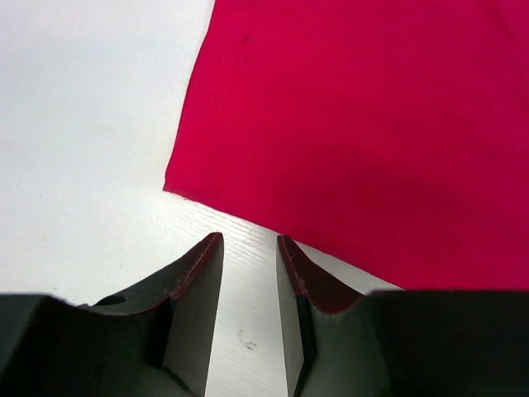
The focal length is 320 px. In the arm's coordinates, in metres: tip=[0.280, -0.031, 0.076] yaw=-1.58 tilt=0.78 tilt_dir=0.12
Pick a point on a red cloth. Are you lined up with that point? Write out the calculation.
Red cloth: pixel (359, 127)
Going straight down, the gripper lands at: (265, 218)
Offset right in the picture ≈ 0.057 m
Offset up in the picture ≈ 0.058 m
Picture right, in the arm's axes = (cos(yaw), sin(yaw)) = (cos(-1.58), sin(-1.58)) = (-0.009, -1.000)
Picture up, in the arm's axes = (-sin(yaw), cos(yaw)) = (1.000, -0.009)
Move = offset right × picture right + offset up × picture up = 0.057 × (-0.009, -1.000) + 0.058 × (1.000, -0.009) = (0.057, -0.058) m
Target = tip + move = (0.280, -0.031) + (0.057, -0.058) = (0.337, -0.089) m
Distance to move = √(0.057² + (-0.058)²) = 0.081 m
Lined up (within 0.02 m)? 0.081 ≥ 0.02, so no
